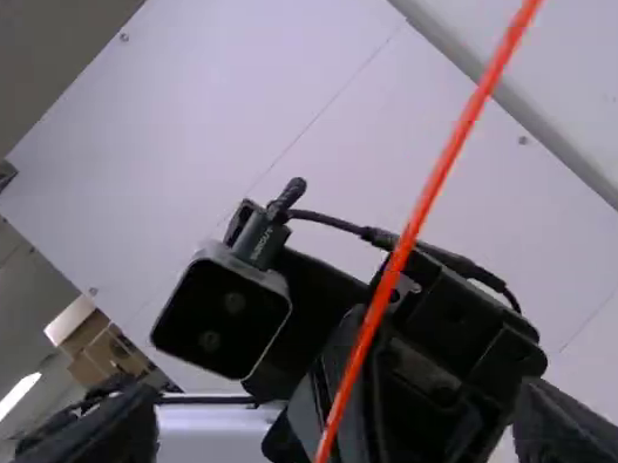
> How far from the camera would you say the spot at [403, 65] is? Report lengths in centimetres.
82.1 cm.
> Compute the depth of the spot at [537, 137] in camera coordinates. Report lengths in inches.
31.8 in.
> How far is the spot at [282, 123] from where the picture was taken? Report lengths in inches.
32.8 in.
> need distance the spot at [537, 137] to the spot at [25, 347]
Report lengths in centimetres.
357.3 cm.
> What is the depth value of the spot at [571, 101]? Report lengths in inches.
27.4 in.
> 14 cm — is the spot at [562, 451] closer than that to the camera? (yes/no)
Yes.
